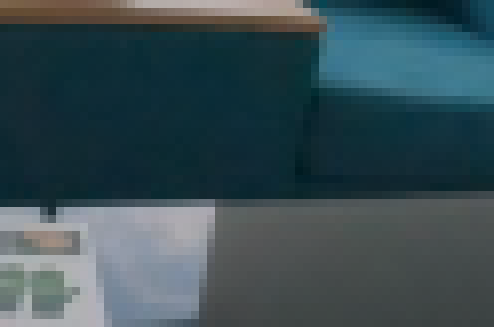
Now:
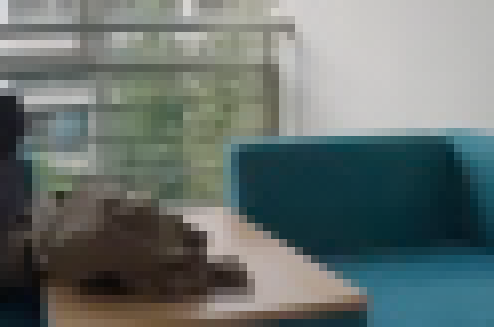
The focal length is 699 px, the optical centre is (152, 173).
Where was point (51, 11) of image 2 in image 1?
out of view
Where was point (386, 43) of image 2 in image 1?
out of view
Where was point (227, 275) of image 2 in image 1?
out of view
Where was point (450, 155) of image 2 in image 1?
out of view
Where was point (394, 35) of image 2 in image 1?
out of view
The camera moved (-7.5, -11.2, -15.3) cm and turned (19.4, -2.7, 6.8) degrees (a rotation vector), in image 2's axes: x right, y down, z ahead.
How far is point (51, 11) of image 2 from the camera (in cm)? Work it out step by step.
Match in image 1: out of view, so can't triangulate
Estimated depth ≈ 305.0 cm
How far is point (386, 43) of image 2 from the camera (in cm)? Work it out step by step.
Match in image 1: out of view, so can't triangulate
Estimated depth ≈ 219.5 cm
